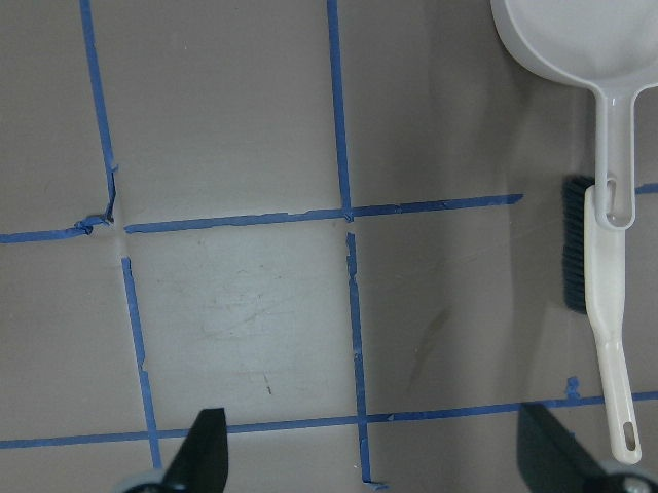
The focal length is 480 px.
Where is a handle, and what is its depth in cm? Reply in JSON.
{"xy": [615, 125], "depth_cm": 42.1}
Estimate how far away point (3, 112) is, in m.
0.479
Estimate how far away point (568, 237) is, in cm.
51.0
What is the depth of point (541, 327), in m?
0.528
